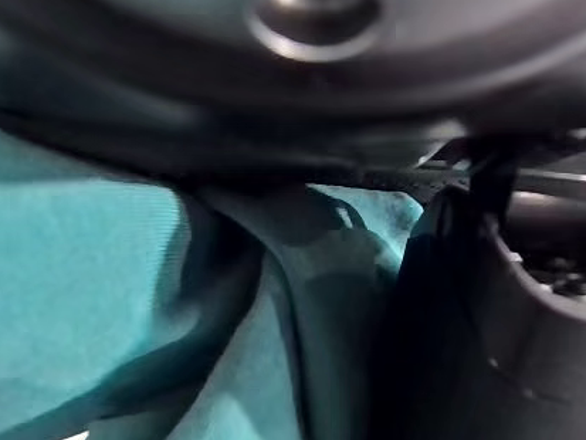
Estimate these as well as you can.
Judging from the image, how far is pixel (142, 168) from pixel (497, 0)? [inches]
1.9 inches
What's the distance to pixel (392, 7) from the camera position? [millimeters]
46 millimeters
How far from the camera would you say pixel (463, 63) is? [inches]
1.9 inches
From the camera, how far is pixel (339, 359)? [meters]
0.059 meters
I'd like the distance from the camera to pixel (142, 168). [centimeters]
6.6 centimeters
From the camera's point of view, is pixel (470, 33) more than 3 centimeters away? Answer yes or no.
yes
